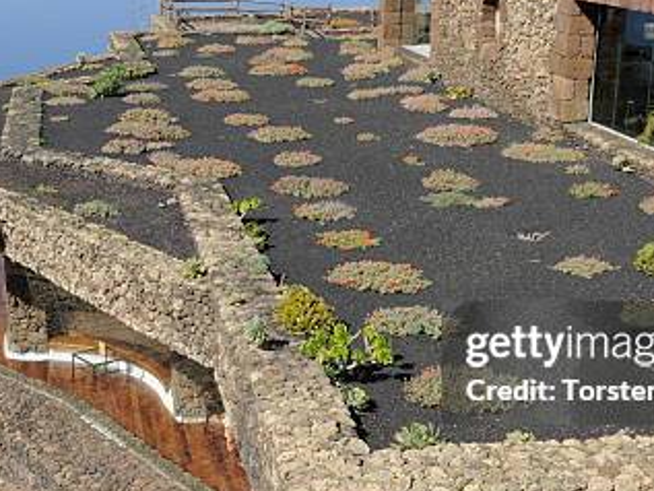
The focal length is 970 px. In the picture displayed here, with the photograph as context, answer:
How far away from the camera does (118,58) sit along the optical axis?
3981 centimetres

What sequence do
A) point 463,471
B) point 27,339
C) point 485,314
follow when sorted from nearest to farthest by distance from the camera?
1. point 463,471
2. point 485,314
3. point 27,339

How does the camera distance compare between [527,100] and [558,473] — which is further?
[527,100]

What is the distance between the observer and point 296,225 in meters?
20.5

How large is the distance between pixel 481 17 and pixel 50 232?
53.0ft

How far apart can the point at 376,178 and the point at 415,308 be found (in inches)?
321

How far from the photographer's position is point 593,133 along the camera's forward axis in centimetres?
2585

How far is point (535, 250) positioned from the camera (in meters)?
18.7

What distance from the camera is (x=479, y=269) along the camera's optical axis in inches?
704

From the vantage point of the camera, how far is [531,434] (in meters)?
12.6

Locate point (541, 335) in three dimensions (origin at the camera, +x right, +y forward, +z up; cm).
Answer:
(346, 1576, -144)

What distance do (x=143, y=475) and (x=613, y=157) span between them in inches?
545

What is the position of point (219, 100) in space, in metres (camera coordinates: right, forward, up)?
(-3.56, 32.06, 4.83)

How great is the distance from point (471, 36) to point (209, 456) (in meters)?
17.2

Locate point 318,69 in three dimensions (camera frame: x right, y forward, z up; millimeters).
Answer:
(-325, 37924, 6928)

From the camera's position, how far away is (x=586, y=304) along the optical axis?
1647 centimetres

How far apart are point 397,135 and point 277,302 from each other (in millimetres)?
12919

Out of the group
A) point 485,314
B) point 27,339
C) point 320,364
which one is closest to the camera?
point 320,364

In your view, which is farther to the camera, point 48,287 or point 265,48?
point 265,48

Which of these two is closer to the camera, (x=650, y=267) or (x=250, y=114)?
(x=650, y=267)

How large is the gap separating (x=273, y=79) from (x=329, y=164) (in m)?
11.8

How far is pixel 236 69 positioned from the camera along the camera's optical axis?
1493 inches

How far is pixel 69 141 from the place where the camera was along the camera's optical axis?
27.2 m
